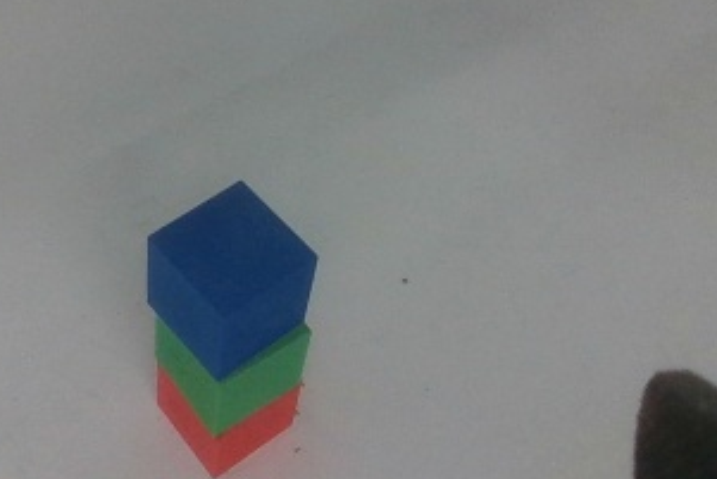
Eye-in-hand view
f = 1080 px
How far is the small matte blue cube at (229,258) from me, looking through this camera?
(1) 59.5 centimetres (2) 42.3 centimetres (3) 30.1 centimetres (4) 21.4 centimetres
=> (2)
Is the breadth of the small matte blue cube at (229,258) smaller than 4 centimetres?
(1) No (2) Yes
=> (1)
